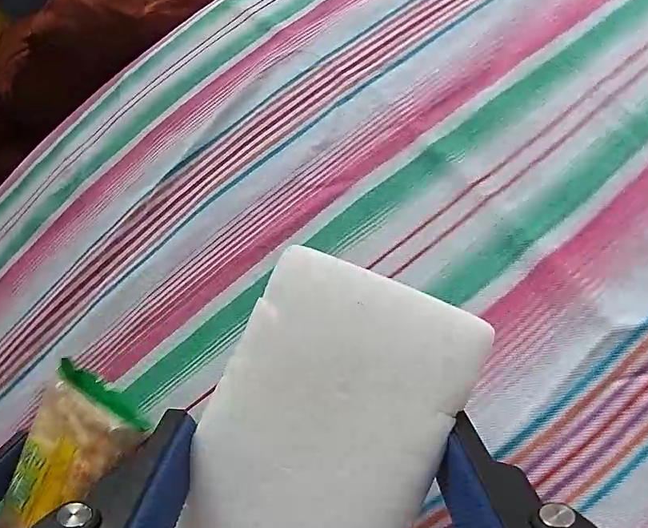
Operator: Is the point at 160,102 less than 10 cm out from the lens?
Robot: no
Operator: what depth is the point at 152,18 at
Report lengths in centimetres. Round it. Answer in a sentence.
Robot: The depth is 29 cm.
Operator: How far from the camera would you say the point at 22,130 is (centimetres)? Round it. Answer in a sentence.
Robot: It's about 48 cm away.
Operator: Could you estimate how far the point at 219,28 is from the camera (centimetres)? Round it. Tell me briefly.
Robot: Around 26 cm.
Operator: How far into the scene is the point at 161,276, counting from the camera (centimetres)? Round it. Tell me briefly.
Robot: Close to 20 cm.
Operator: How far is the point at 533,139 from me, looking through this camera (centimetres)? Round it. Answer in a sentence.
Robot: That's 17 cm.
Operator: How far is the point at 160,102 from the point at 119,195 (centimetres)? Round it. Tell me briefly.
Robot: 6 cm or so.
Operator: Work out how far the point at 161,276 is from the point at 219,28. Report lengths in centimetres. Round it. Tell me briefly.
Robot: 16 cm or so.
